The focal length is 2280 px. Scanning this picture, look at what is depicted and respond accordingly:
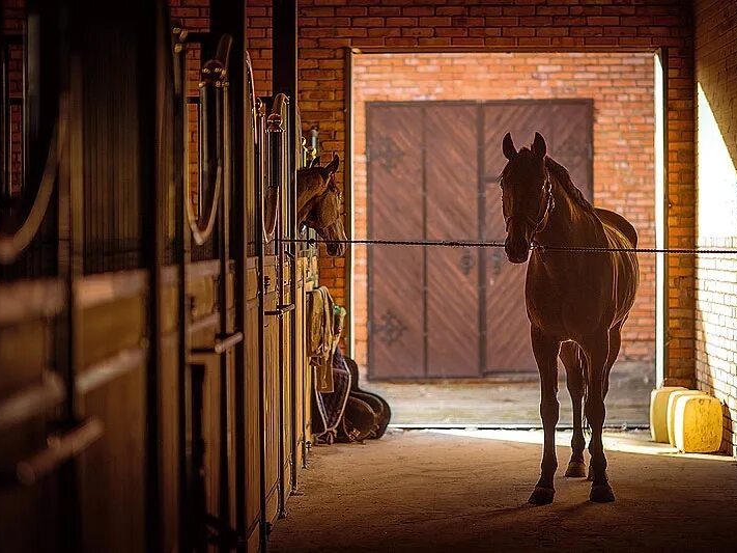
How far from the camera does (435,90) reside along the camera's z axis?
21781 mm

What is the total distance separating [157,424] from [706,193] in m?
10.6

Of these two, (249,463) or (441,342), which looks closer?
(249,463)

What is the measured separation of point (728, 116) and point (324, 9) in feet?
10.8

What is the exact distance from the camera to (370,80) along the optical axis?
21672 mm

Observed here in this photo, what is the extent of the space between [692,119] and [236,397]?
909 centimetres

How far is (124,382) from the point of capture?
15.3ft

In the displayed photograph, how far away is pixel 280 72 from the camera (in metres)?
12.7

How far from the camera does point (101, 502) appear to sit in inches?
173

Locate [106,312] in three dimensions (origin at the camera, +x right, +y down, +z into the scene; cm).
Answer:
(-50, 7, 436)

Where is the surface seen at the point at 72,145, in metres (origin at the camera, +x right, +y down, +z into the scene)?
(-0.48, -0.21, 3.70)

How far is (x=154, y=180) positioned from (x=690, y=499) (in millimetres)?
6842

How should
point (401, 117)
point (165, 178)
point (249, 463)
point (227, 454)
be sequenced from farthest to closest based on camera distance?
1. point (401, 117)
2. point (249, 463)
3. point (227, 454)
4. point (165, 178)

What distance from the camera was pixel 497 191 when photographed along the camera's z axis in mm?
21874

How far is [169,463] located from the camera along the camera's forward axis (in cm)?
560

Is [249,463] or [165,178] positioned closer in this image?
[165,178]

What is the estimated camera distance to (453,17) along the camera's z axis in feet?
52.2

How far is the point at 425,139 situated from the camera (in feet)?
71.4

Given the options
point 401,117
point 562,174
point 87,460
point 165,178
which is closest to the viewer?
point 87,460

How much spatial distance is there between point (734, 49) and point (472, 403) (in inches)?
227

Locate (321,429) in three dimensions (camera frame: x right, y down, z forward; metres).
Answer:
(-0.30, 0.97, 14.45)

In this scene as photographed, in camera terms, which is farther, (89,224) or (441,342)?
(441,342)

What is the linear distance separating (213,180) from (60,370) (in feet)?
9.88
